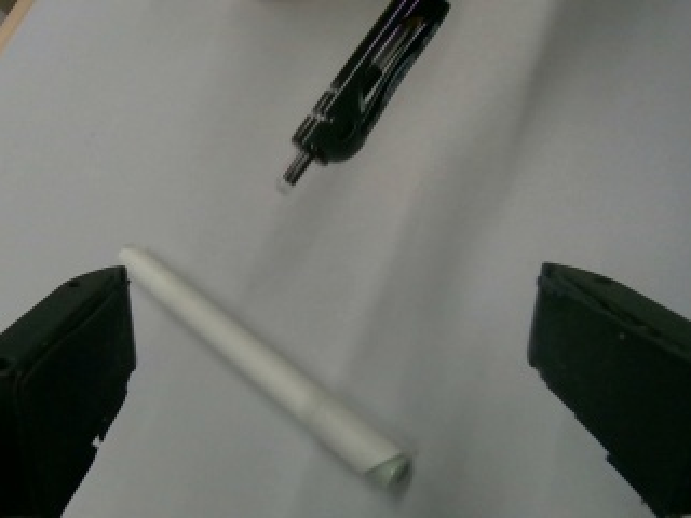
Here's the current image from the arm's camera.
Edge to edge, how wide is the white pen? Roughly is fine. -> ~13 mm
So how far away from us is the white pen in this picture? Roughly is fine. -> ~159 mm
